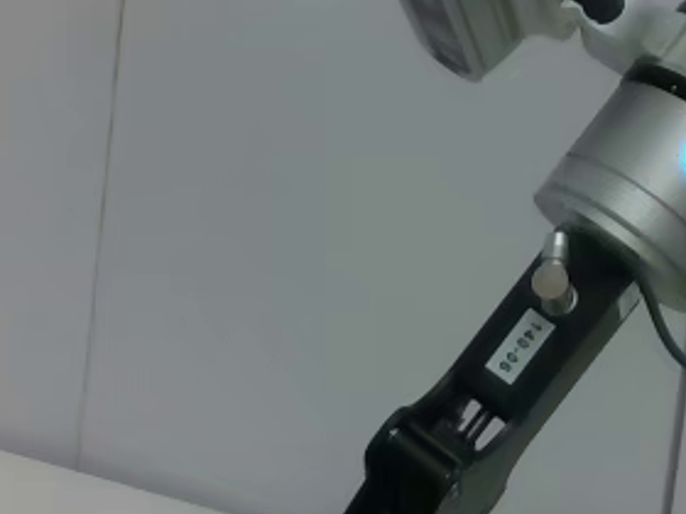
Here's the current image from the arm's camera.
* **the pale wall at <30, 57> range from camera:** 985 mm
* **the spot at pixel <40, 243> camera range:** 987 mm
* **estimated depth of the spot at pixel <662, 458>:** 807 mm
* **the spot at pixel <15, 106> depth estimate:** 992 mm
